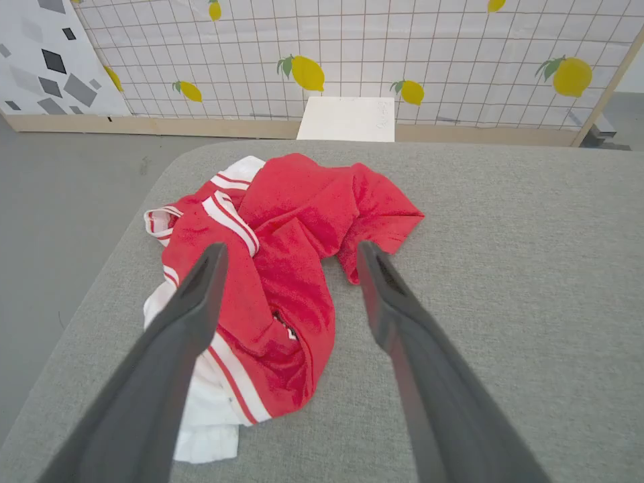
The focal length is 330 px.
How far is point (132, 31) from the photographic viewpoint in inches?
29.23

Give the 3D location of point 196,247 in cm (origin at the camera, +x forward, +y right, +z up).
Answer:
(24.4, -9.8, -0.4)

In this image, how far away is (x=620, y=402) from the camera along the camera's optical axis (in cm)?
21.3

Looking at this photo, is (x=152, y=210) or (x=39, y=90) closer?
(x=152, y=210)

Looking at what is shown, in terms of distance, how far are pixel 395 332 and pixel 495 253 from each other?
23.2cm

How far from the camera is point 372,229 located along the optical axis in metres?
0.263

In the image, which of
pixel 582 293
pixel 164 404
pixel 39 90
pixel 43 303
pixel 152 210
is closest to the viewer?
pixel 164 404

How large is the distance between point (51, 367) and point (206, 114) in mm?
849

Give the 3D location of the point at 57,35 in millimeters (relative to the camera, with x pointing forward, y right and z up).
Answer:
(756, -713, 559)

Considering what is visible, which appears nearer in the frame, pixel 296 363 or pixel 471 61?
pixel 296 363

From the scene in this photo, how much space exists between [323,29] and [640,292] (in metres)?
0.726

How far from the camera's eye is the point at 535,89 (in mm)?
782

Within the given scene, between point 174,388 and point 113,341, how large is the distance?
0.244 meters

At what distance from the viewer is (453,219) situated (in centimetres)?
30.3

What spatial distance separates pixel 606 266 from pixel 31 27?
1.258 m

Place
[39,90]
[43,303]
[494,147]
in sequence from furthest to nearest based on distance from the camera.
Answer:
[39,90]
[43,303]
[494,147]

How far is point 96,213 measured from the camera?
2.707ft

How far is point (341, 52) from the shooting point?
2.477ft

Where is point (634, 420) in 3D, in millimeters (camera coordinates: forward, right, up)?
(207, 184, -106)

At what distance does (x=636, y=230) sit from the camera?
29.3 cm

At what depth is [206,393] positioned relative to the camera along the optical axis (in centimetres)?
19.9

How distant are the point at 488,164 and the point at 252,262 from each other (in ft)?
0.893

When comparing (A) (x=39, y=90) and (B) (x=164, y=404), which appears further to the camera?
(A) (x=39, y=90)
